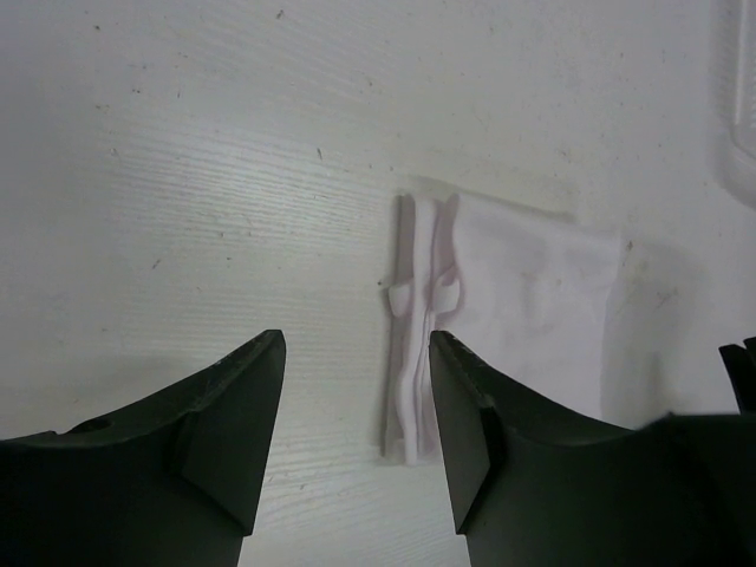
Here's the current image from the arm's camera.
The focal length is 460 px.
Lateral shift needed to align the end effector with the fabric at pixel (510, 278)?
Around 91 millimeters right.
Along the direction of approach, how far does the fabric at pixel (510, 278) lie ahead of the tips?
About 102 millimeters.
